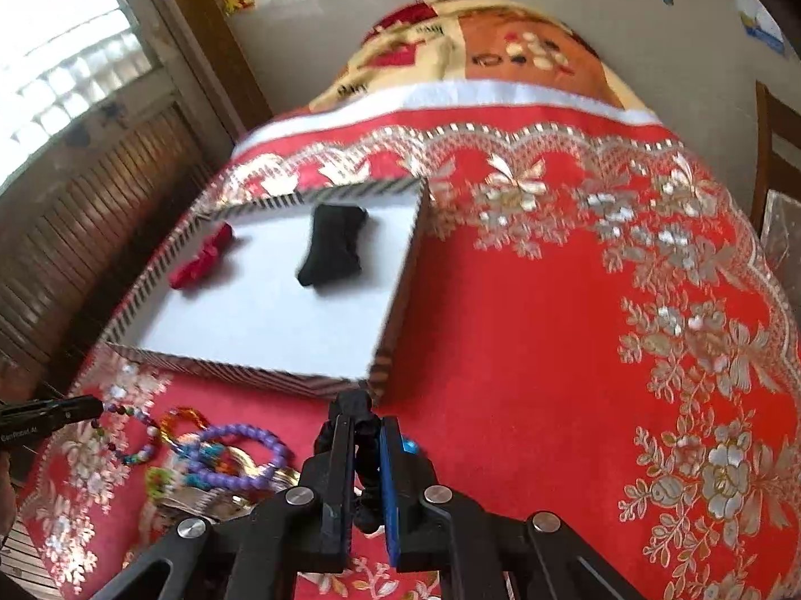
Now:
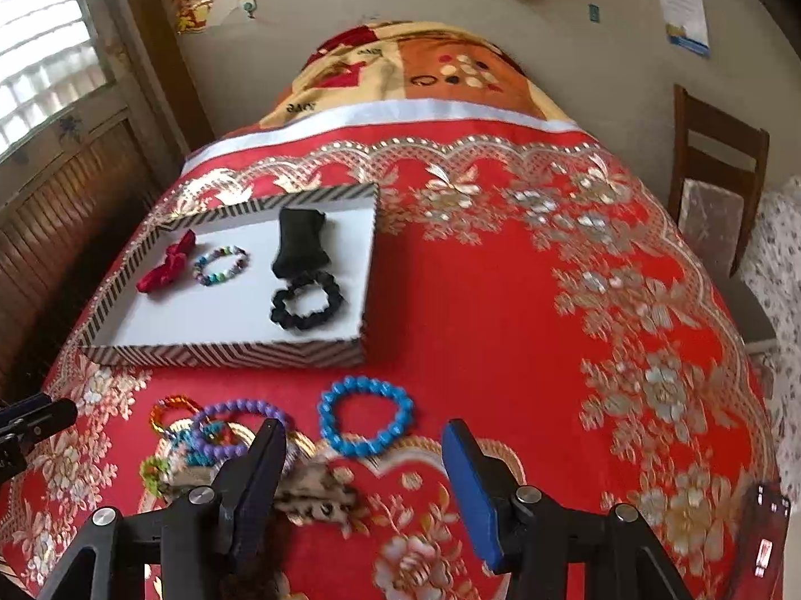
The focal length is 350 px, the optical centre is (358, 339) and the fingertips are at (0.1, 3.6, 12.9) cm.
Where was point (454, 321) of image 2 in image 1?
[495, 357]
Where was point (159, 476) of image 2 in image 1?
[162, 488]
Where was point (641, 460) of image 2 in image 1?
[675, 565]
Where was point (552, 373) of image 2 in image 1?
[600, 442]
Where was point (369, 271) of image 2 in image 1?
[399, 284]
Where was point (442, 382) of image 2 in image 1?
[467, 434]
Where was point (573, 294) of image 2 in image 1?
[642, 335]
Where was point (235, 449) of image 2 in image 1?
[228, 479]
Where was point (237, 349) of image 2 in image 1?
[242, 371]
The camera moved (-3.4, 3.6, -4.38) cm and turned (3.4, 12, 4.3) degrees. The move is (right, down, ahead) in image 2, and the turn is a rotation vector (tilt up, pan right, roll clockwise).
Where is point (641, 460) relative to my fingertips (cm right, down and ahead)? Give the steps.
Same point in image 1: (675, 565)
Lens distortion: too large to triangulate
Depth by eye ≈ 17.0 cm
Right of the camera ≈ 19.5 cm
Down from the camera ≈ 8.3 cm
Offset = (right, down, depth) - fingertips = (19.5, 8.3, 17.0) - (0.1, 3.6, 12.9) = (19.4, 4.7, 4.1) cm
Would the fingertips close on that exact spot? no
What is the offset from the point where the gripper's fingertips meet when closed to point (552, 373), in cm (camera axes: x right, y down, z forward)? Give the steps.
Same point in image 1: (600, 442)
Lens distortion: too large to triangulate
Depth by eye ≈ 22.8 cm
Right of the camera ≈ 14.3 cm
Down from the camera ≈ 2.5 cm
Offset = (right, down, depth) - fingertips = (14.3, 2.5, 22.8) - (0.1, 3.6, 12.9) = (14.2, -1.1, 9.9) cm
Would the fingertips close on that exact spot? no
